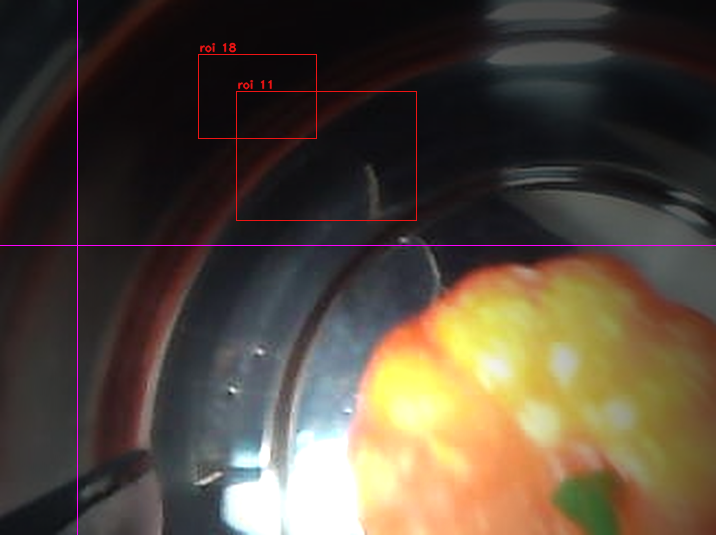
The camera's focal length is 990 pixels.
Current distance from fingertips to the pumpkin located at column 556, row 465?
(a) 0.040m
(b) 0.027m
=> b
